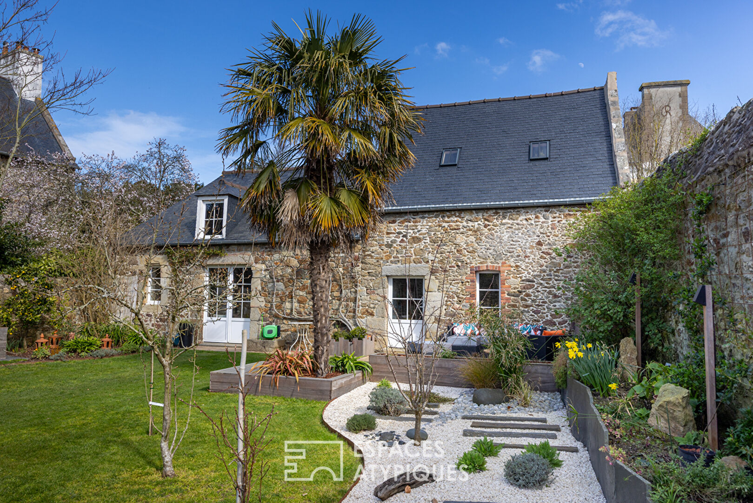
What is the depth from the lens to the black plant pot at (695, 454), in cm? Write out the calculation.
Edges: (678, 452), (714, 458)
Physical size across the line of sight ≈ 24.4 cm
Size in the image = sqrt((714 - 678)^2 + (458 - 452)^2) = 36 px
Focal length ≈ 430 px
Depth = focal length * physical size / size in the image = 430 * 24.4 / 36 = 291.4 cm
